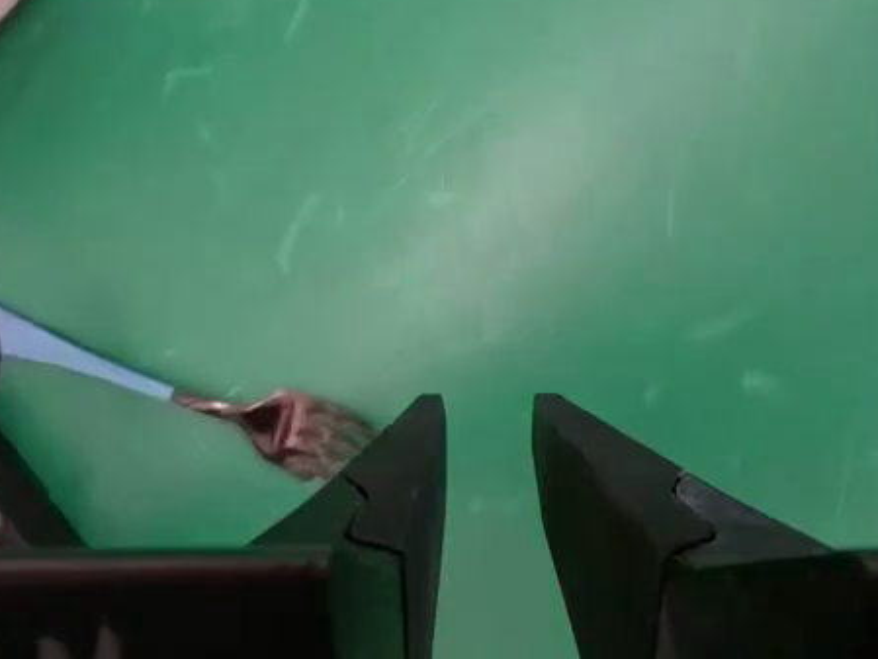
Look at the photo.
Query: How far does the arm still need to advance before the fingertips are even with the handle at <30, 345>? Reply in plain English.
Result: 92 millimeters from the fingertips.
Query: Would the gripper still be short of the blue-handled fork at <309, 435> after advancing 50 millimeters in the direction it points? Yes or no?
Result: yes
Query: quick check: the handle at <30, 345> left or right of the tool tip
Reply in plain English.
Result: Left for the handle at <30, 345>.
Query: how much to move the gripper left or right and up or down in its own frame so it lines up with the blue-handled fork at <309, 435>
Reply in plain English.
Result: It's 45 millimeters left and 39 millimeters down.
